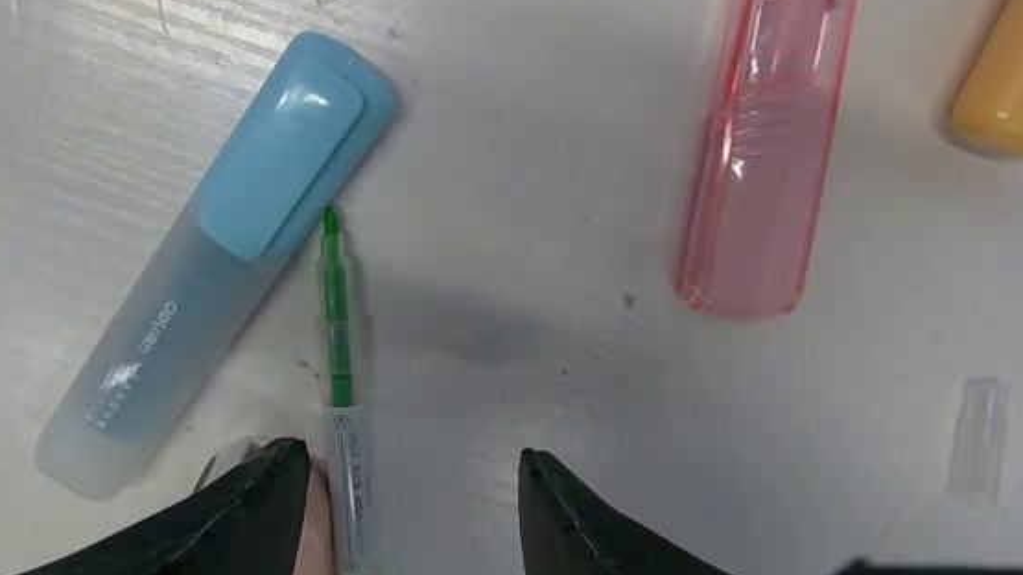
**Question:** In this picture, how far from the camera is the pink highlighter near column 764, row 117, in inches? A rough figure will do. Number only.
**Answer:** 6

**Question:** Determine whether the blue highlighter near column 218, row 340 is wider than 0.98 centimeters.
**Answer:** yep

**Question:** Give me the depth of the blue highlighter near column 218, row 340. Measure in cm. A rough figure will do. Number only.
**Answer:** 16

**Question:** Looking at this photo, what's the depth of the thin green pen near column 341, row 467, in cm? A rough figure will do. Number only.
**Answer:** 18

